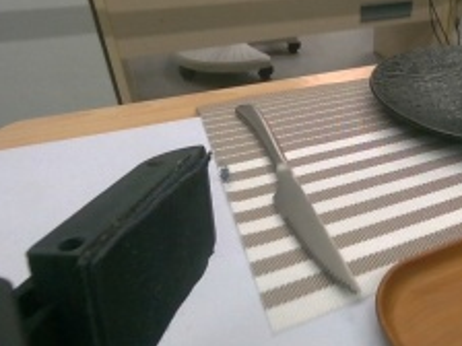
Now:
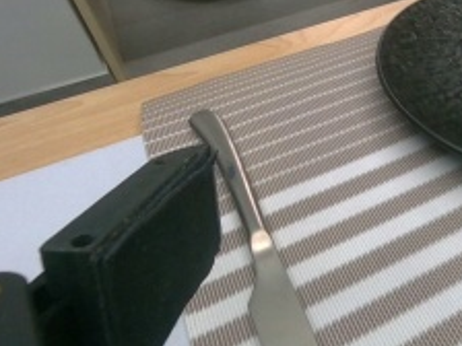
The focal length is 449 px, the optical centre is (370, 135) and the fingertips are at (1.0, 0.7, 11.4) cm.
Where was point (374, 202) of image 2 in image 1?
[367, 156]
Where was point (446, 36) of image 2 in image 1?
[422, 72]
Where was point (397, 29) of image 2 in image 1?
[385, 66]
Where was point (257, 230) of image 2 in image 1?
[281, 163]
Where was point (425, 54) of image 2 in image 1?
[406, 81]
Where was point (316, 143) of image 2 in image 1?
[325, 127]
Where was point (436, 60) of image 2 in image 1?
[413, 86]
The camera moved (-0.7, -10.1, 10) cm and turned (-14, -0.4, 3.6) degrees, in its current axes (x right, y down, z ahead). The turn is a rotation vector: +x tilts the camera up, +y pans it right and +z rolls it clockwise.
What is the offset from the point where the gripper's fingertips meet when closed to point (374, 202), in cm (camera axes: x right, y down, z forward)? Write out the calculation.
In image 1: (367, 156)
Lens distortion: small
Corrected for the turn = (367, 156) rotated by (14, 0.4, -3.6) degrees = (368, 45)
Disparity in y = 45 - 202 = -157 px
Pixels from centre = 45 - 135 = -90 px
Depth = (focal length * move down - pixels from centre * move ahead) / disparity = (449 * (-10.1) - (-90) * 10) / (-157) = (-4534.9 - (-900)) / (-157) = -3634.9 / (-157) = 23.2 cm
Right of the camera = (x - centre x) * depth / focal length = (374 - 370) * 23.2 / 449 = 0.2 cm
Down from the camera = (y - centre y) * depth / focal length = (202 - 135) * 23.2 / 449 = 3.5 cm
Offset = (right, down, depth) - fingertips = (0.2, 3.5, 23.2) - (1.0, 0.7, 11.4) = (-0.8, 2.8, 11.8) cm
Would the fingertips close on that exact spot? no
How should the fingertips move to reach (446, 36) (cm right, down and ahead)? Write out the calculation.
In image 1: (422, 72)
Lens distortion: small
Corrected for the turn = (422, 72) rotated by (14, 0.4, -3.6) degrees = (421, -50)
Disparity in y = -50 - 36 = -86 px
Pixels from centre = -50 - 135 = -185 px
Depth = (focal length * move down - pixels from centre * move ahead) / disparity = (449 * (-10.1) - (-185) * 10) / (-86) = (-4534.9 - (-1850)) / (-86) = -2684.9 / (-86) = 31.2 cm
Right of the camera = (x - centre x) * depth / focal length = (446 - 370) * 31.2 / 449 = 5.3 cm
Down from the camera = (y - centre y) * depth / focal length = (36 - 135) * 31.2 / 449 = -6.9 cm
Offset = (right, down, depth) - fingertips = (5.3, -6.9, 31.2) - (1.0, 0.7, 11.4) = (4.3, -7.6, 19.8) cm
Would the fingertips close on that exact spot? no
